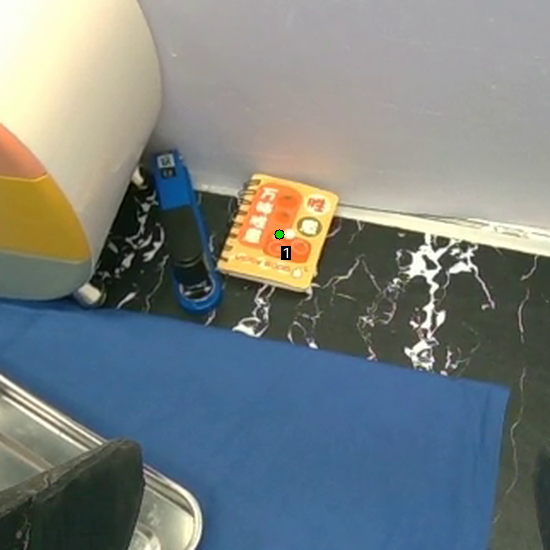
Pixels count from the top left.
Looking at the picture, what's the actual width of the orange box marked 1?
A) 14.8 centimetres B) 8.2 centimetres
B
